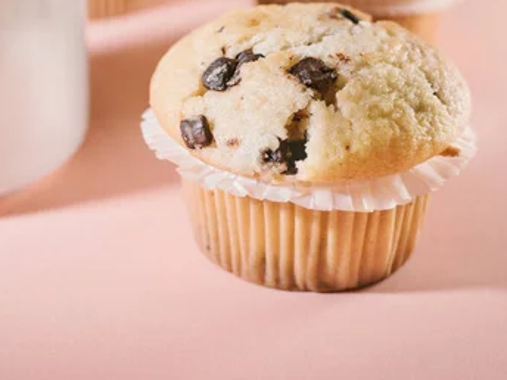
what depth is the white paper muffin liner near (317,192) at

The white paper muffin liner near (317,192) sits about 31.7 centimetres away.

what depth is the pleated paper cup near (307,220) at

The pleated paper cup near (307,220) sits about 32.4 centimetres away.

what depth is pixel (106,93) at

Pixel (106,93) sits about 43.0 centimetres away.

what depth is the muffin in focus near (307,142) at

The muffin in focus near (307,142) sits about 31.6 centimetres away.

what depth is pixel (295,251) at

Pixel (295,251) sits about 33.0 centimetres away.

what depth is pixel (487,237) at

Pixel (487,237) sits about 35.3 centimetres away.

